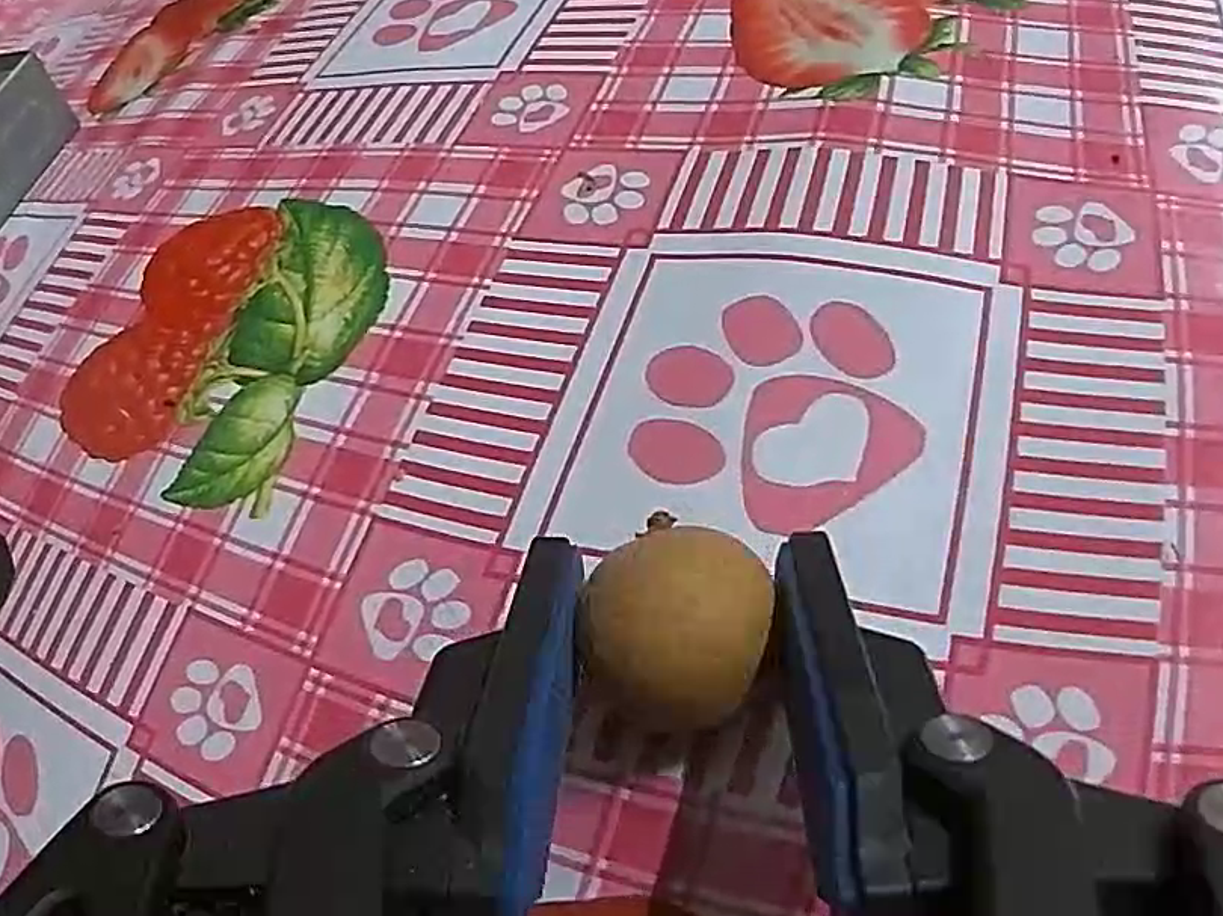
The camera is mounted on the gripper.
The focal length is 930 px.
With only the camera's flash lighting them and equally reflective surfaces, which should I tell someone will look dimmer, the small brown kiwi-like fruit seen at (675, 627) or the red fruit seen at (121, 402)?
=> The red fruit
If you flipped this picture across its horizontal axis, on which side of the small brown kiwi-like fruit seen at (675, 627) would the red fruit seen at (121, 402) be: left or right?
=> Left
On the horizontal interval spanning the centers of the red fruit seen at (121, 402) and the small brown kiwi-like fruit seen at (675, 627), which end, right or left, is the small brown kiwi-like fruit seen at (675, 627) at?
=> Right
